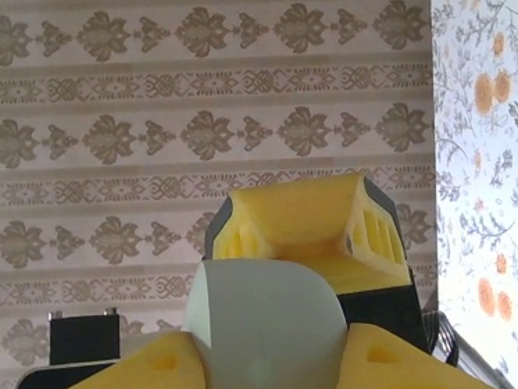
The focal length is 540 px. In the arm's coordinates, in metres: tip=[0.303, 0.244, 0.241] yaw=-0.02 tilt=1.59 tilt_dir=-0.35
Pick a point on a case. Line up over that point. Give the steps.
Case: pixel (268, 378)
Where the gripper would land: right of the image
Error right in the image: about -0.011 m
Error up in the image: about -0.003 m
Image right, in the arm's axes = (cos(yaw), sin(yaw)) = (cos(-0.02), sin(-0.02)) = (1.000, -0.020)
Image up, in the arm's axes = (-sin(yaw), cos(yaw)) = (0.020, 1.000)
Move = error right * image right + error up * image up = -0.011 * (1.000, -0.020) + (-0.003) * (0.020, 1.000) = (-0.011, -0.003) m
New position = tip + move = (0.303, 0.244) + (-0.011, -0.003) = (0.292, 0.241) m
Length of the move = sqrt((-0.011)^2 + (-0.003)^2) = 0.011 m
Already lined up (within 0.02 m)? 0.011 < 0.02, so yes
